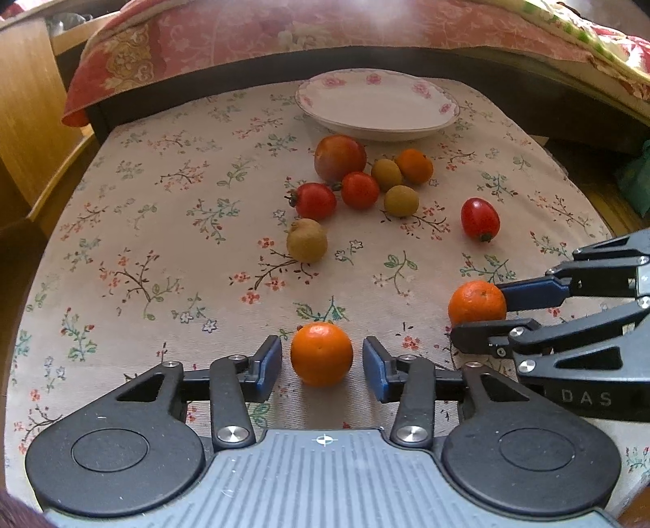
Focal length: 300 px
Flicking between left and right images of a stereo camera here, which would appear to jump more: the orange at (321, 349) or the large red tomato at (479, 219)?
the orange
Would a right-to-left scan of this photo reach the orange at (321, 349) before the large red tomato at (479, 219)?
no
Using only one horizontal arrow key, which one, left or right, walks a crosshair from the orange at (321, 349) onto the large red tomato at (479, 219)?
right
